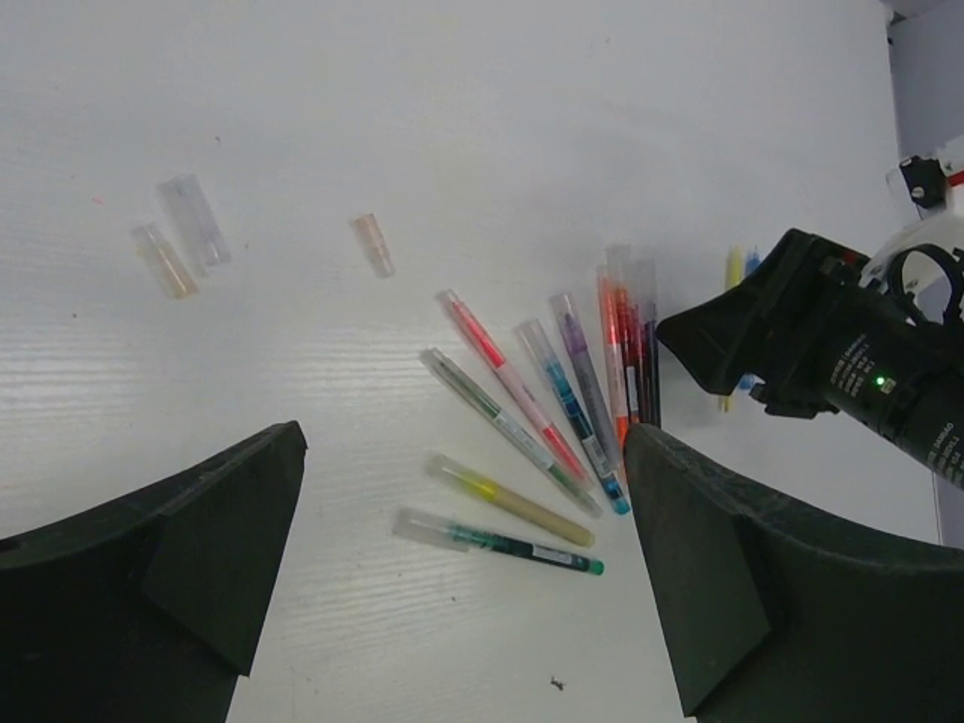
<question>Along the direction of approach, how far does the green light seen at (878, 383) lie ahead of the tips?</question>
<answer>About 3.6 in, forward only.</answer>
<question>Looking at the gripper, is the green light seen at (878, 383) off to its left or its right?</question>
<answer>Right!</answer>
